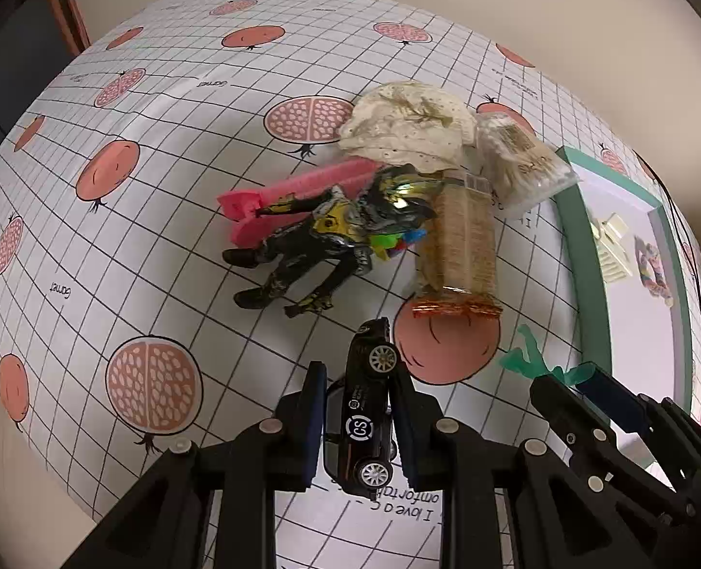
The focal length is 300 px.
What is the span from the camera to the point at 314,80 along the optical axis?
8.41 inches

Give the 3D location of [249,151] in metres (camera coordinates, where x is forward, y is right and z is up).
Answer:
(0.185, -0.071, 0.093)

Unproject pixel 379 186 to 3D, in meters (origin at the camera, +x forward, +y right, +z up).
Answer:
(0.107, 0.011, 0.037)

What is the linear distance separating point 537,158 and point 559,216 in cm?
6.3

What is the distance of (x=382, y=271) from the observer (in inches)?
6.72

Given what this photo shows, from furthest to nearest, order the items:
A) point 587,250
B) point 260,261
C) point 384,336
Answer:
point 587,250, point 260,261, point 384,336

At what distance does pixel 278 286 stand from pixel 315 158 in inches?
3.99

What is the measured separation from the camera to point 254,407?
5.60 inches

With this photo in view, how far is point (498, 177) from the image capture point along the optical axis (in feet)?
0.586

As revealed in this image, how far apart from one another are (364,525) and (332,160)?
9.05 inches

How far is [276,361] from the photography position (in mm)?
151

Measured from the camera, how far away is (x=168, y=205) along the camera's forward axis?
0.550 feet

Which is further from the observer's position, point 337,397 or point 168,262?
point 168,262

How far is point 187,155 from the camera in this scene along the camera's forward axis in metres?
0.180

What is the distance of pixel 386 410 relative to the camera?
0.102 metres

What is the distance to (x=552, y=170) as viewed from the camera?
17.1cm

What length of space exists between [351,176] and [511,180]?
0.109 m

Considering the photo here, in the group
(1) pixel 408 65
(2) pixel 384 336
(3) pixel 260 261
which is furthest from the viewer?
(1) pixel 408 65

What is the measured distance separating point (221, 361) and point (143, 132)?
0.673 ft

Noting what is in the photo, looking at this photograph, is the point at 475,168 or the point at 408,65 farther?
the point at 408,65

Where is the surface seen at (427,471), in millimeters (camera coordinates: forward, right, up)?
(64, 20, -48)

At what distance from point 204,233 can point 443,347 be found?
0.519 ft

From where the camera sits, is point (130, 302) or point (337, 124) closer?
point (130, 302)
